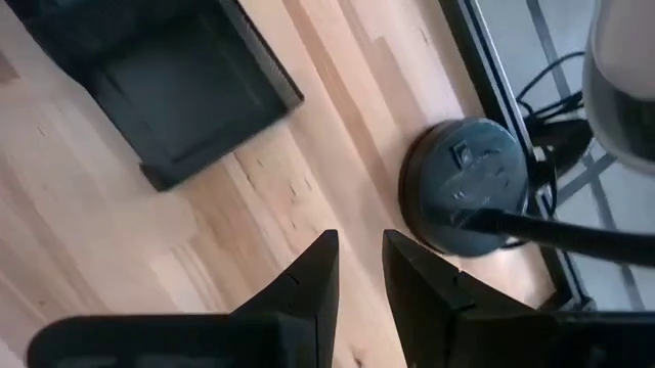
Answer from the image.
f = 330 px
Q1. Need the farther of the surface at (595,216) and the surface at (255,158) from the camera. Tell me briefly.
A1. I'd go with the surface at (595,216).

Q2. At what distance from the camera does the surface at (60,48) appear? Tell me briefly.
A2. Estimated at 17.5 cm.

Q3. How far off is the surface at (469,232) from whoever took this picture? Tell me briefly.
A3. Somewhere near 29.0 cm.

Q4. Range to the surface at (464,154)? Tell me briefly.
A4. 28.1 cm.

